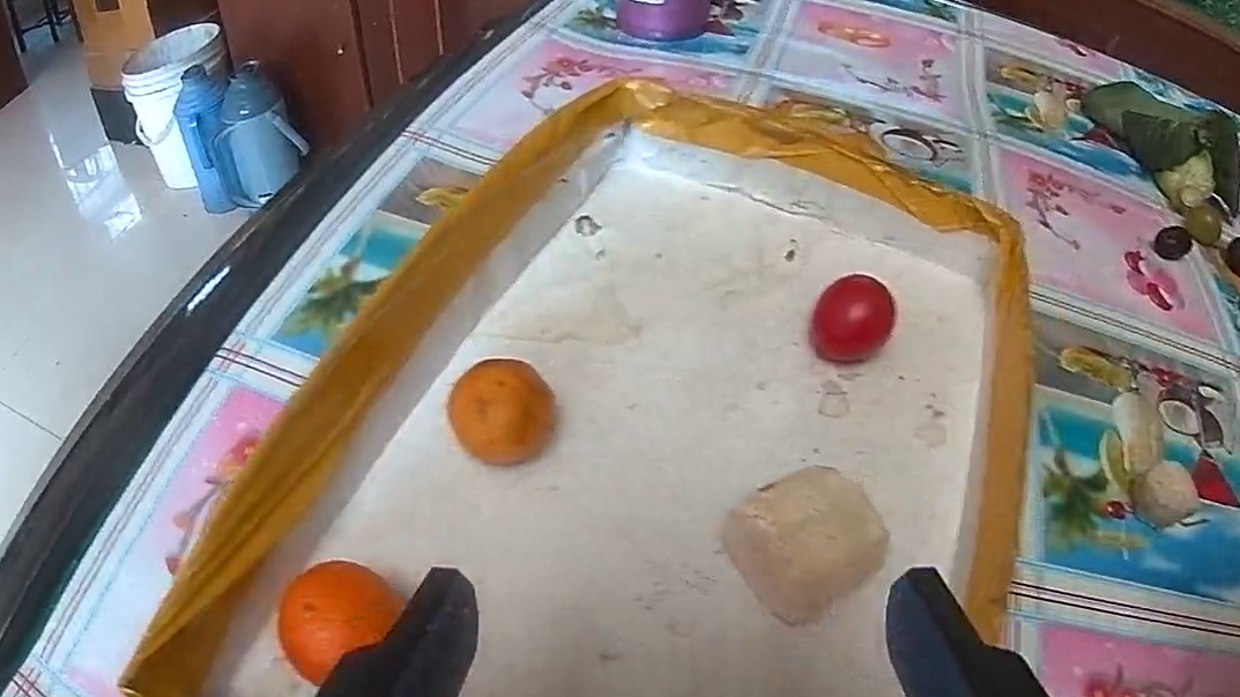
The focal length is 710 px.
If I tell someone standing where the camera is to look left of the orange @ x=500, y=412 to find the red fruit @ x=853, y=318, is that correct advice?
No.
Suppose the orange @ x=500, y=412 gets carried past the pale chunk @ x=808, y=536 to its far side. Would it go left or right across the image?
Right.
